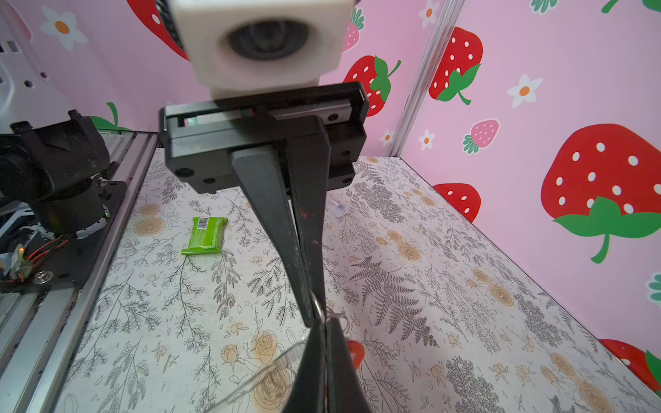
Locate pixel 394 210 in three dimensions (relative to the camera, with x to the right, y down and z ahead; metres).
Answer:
(0.162, 0.021, 0.555)

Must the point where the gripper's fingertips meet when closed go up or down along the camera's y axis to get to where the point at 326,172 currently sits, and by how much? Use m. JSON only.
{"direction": "up", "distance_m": 0.063}

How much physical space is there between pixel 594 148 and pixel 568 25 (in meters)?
0.23

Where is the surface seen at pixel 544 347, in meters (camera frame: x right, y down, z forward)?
(0.335, 0.211, 0.355)

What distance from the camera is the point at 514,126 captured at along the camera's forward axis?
52.5 centimetres

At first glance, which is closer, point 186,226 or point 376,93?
point 186,226

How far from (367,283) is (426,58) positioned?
659 millimetres

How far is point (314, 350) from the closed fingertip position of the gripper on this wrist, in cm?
2.0

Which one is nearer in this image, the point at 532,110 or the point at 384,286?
the point at 384,286

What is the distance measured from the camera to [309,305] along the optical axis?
4.10 inches

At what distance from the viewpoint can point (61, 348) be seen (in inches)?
9.09

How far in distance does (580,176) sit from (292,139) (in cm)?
59.0

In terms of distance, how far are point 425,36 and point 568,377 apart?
760 millimetres

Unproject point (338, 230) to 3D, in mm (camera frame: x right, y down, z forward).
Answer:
(23, 54, 457)

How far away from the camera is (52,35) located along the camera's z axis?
43.1 cm

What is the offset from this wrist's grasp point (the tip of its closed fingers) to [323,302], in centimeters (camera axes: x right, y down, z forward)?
(-0.1, -0.7, 1.1)

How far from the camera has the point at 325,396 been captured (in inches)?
2.63

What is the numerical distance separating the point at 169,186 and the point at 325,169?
45.6 cm

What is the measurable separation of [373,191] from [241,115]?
51.6cm

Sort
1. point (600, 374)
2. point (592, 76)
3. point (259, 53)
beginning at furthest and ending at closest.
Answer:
point (592, 76) > point (600, 374) > point (259, 53)

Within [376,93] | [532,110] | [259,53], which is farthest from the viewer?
[376,93]

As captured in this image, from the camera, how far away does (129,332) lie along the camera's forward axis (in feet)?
0.83

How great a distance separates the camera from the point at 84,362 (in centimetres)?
22.8

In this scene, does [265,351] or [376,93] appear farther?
[376,93]

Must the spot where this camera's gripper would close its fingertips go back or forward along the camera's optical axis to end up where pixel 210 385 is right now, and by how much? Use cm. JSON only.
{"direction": "forward", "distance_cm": 14.1}

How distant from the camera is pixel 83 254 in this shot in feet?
0.98

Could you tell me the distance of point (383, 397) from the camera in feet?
0.85
